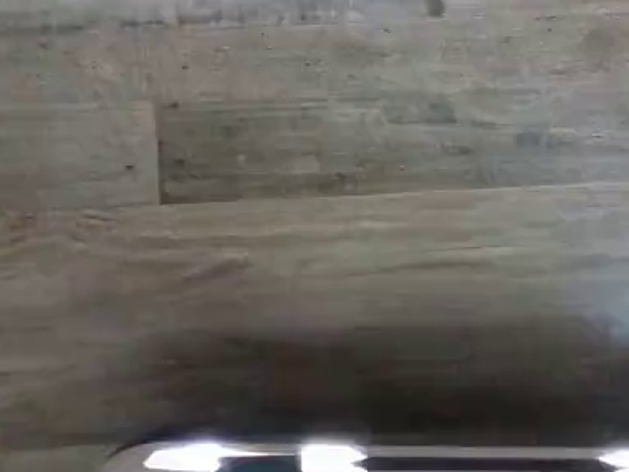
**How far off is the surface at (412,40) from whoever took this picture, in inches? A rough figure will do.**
approx. 32 inches

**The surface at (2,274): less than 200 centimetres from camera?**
yes

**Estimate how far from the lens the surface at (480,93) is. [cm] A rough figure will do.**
approx. 81 centimetres

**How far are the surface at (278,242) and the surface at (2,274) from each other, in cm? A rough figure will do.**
approx. 23 centimetres

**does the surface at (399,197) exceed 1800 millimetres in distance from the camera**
no

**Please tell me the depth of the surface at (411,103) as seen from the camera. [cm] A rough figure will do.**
approx. 82 centimetres

